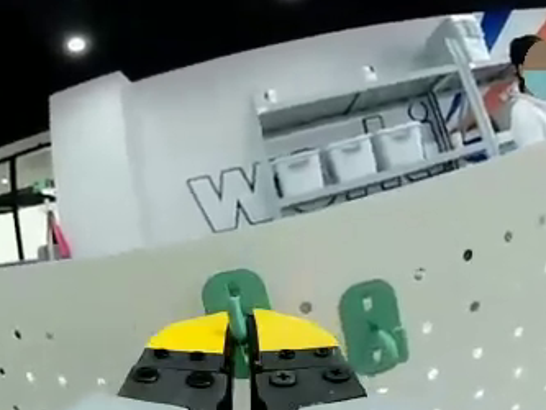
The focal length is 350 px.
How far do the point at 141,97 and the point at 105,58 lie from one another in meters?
0.554

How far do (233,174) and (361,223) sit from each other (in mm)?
2511

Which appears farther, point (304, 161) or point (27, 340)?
point (304, 161)

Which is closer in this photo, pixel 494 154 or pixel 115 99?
pixel 494 154

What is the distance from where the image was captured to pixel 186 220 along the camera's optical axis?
8.529 feet

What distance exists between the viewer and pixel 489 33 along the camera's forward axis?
9.029 ft

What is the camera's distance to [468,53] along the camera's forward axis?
7.017 feet

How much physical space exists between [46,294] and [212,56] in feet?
9.674

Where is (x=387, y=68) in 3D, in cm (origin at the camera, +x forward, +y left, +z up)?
(268.3, -100.4, 113.0)

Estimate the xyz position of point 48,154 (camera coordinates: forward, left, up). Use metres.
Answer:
(3.056, 2.340, 0.452)

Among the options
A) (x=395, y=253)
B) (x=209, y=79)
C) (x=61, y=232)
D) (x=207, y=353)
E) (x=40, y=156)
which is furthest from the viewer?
(x=40, y=156)

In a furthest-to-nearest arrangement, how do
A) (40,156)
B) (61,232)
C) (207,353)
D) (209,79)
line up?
(40,156)
(209,79)
(61,232)
(207,353)

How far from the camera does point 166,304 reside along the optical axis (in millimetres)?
143

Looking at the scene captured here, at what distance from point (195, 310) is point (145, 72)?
9.825ft

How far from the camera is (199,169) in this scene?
2.624 metres

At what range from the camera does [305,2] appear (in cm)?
258.0

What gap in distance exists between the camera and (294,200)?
201.7cm

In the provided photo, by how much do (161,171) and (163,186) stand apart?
119 millimetres

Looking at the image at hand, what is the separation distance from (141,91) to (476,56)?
9.042ft

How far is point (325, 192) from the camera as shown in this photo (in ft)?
6.654

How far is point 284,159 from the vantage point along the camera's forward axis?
2.051 metres

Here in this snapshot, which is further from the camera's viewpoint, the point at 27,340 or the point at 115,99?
the point at 115,99

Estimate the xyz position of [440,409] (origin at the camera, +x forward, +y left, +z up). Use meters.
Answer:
(0.137, -0.084, -0.105)
